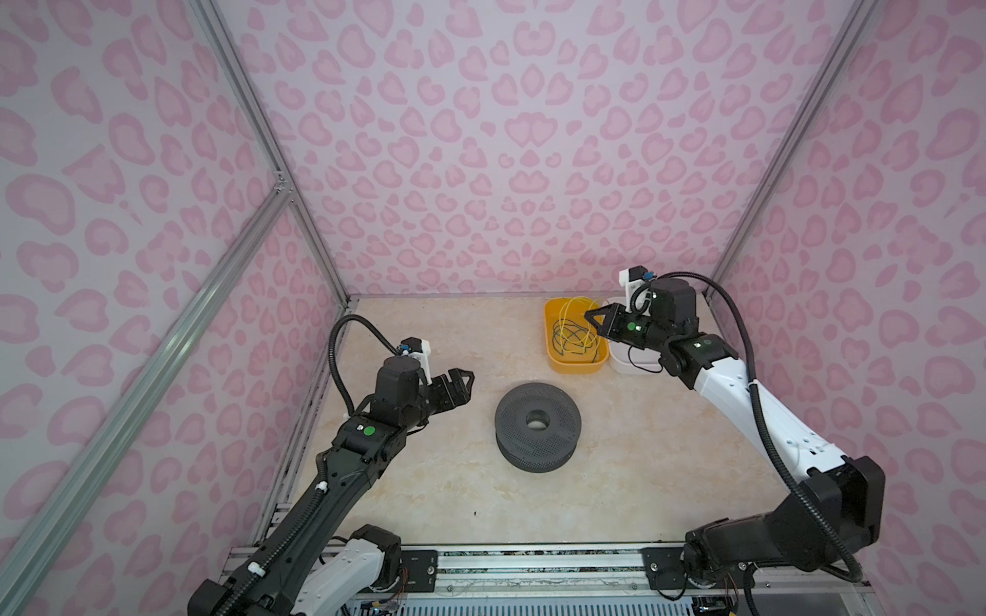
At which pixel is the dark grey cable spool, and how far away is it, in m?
(545, 450), 0.837 m
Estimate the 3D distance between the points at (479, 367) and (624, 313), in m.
0.480
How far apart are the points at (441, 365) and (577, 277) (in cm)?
50.8
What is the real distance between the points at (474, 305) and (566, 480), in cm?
59.2
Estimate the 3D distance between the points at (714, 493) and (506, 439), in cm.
47.3
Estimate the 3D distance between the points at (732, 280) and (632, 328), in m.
0.688
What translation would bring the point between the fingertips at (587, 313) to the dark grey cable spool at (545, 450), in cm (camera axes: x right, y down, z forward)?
-8.2, 29.7, 4.0
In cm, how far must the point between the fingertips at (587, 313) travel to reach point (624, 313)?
10.4
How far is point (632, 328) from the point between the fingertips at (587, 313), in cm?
13.1
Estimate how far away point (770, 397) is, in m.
0.501
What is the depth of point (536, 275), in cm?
121.4
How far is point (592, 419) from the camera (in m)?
0.968
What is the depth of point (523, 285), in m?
1.248
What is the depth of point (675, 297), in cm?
58.6
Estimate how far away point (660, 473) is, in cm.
87.7
